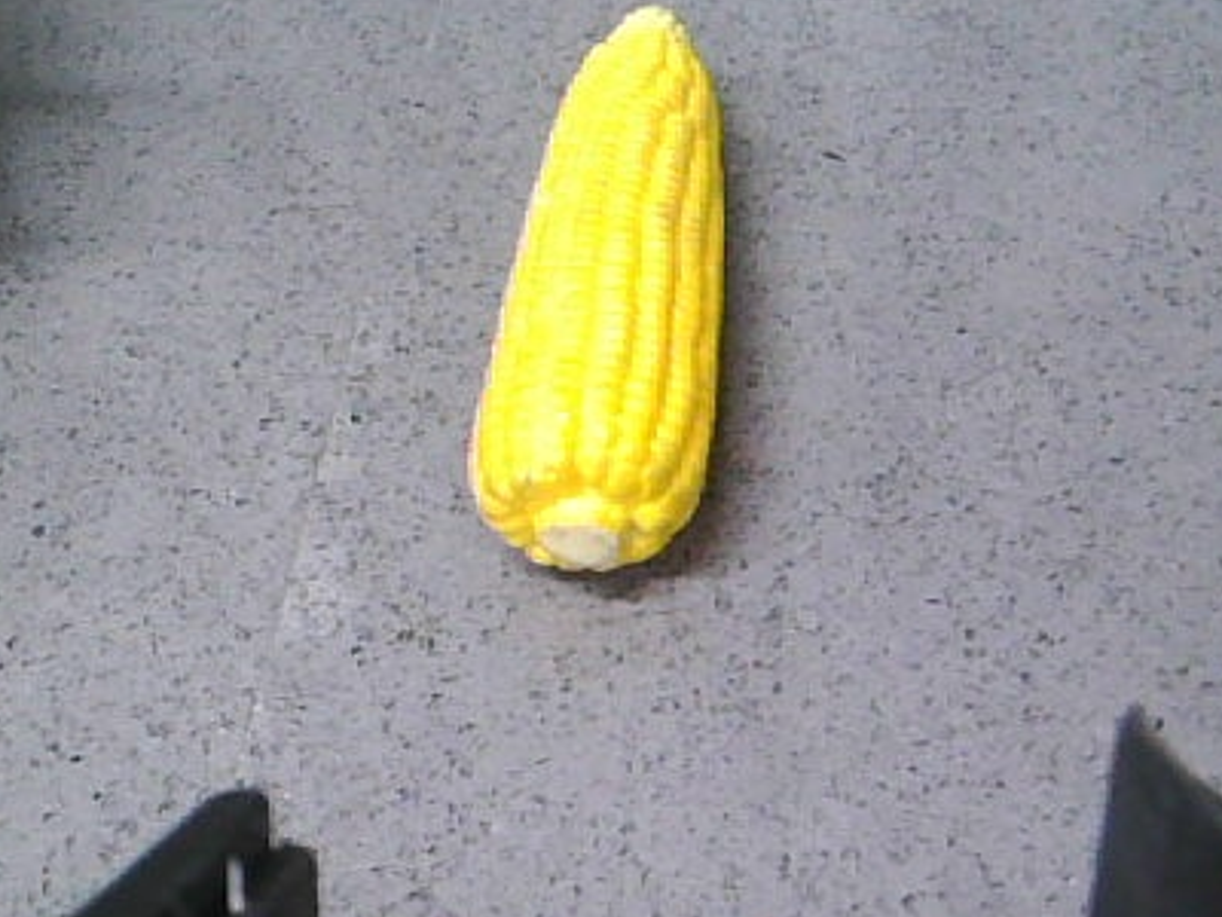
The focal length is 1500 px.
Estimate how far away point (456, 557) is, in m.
0.340
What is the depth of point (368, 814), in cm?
30.1
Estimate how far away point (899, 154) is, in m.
0.422
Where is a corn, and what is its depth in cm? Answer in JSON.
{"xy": [597, 405], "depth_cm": 30.9}
